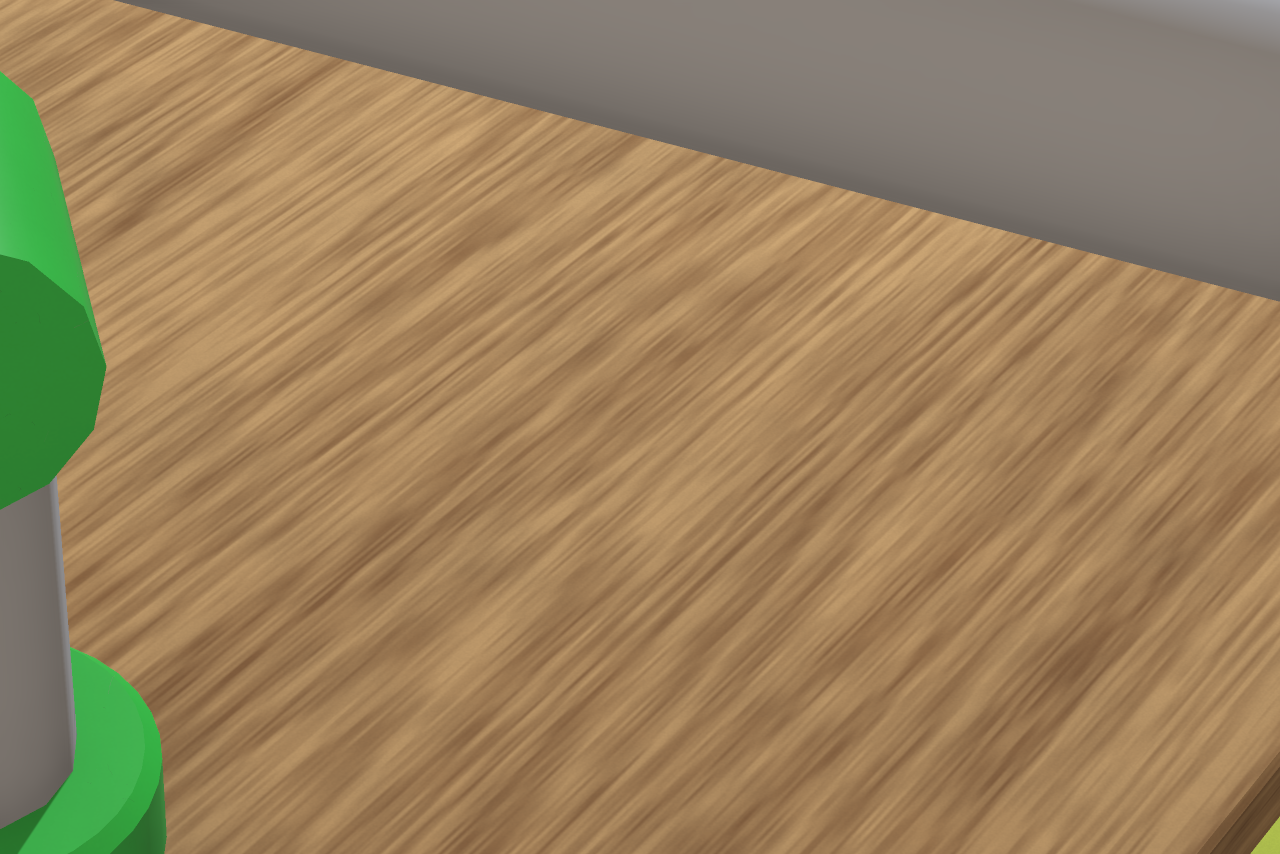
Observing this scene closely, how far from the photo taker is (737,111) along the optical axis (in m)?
0.60

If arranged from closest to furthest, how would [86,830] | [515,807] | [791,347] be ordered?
[86,830]
[515,807]
[791,347]

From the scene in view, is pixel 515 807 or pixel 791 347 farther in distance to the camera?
pixel 791 347

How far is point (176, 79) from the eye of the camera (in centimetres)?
112.6

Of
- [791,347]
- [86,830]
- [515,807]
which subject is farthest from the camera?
[791,347]

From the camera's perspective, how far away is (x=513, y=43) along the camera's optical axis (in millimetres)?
604

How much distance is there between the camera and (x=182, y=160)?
42.85 inches

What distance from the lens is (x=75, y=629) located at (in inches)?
35.77

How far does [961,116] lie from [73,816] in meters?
0.32

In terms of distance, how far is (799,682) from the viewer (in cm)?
90.5

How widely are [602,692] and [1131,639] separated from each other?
14.8 centimetres

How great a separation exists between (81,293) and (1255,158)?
0.25 meters

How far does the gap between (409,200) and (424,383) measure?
9.6 cm

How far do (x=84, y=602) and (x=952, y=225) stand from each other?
32.0 cm

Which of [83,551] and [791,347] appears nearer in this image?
[83,551]

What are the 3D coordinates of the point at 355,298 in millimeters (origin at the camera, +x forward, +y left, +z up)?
(1033, 87, 39)

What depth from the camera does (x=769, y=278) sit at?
1.05 metres

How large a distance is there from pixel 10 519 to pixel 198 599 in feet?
0.57

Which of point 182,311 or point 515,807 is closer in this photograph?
point 515,807

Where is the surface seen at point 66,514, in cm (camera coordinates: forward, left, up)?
(94.6, 16.1, -2.5)

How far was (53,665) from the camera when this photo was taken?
2.589 ft

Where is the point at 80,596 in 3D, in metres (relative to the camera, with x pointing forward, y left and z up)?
(0.919, 0.153, -0.046)

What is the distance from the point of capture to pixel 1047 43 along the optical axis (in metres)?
0.59
